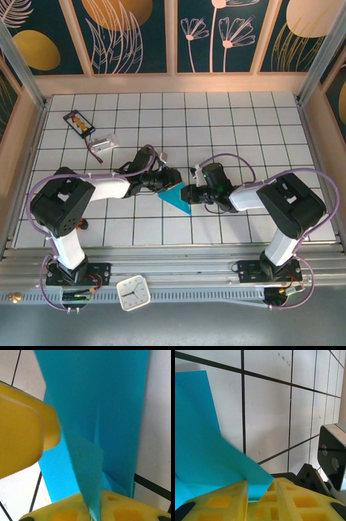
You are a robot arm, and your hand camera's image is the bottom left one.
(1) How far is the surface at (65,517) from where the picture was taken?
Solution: 7.2 cm.
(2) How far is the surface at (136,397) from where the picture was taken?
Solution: 9.2 cm.
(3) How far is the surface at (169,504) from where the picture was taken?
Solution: 7.8 cm.
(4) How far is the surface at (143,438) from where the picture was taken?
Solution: 9.0 cm.
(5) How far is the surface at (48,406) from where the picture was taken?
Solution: 7.2 cm.
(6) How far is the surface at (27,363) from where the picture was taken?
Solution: 18.5 cm.
